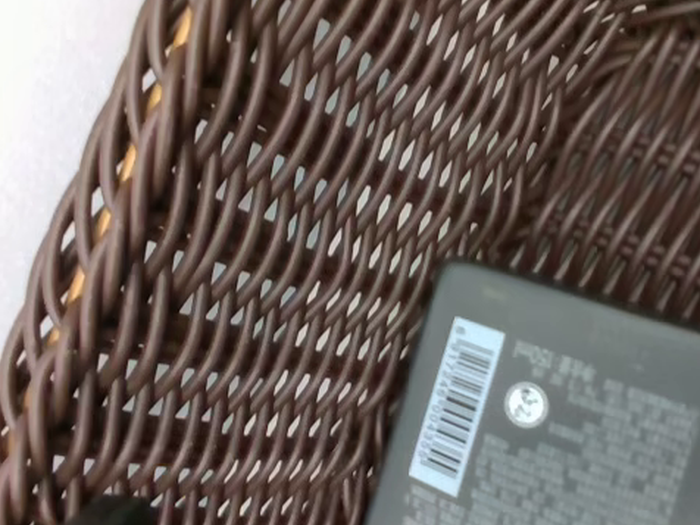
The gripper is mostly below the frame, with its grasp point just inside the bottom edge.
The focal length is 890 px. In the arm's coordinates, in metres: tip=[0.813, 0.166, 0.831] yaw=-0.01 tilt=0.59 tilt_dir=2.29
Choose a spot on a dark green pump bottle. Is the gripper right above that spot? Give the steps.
Dark green pump bottle: at (571, 461)
Going straight down, the gripper lands at: (533, 472)
Offset right in the image ≈ 0.007 m
Offset up in the image ≈ 0.002 m
Image right, in the arm's axes = (cos(yaw), sin(yaw)) = (cos(-0.01), sin(-0.01)) = (1.000, -0.010)
Image up, in the arm's axes = (-sin(yaw), cos(yaw)) = (0.010, 1.000)
Move = offset right × image right + offset up × image up = 0.007 × (1.000, -0.010) + 0.002 × (0.010, 1.000) = (0.007, 0.002) m
Goal = tip + move = (0.813, 0.166) + (0.007, 0.002) = (0.820, 0.168) m
Length of the move = √(0.007² + 0.002²) = 0.007 m
Lined up (within 0.02 m)? 0.007 < 0.02, so yes
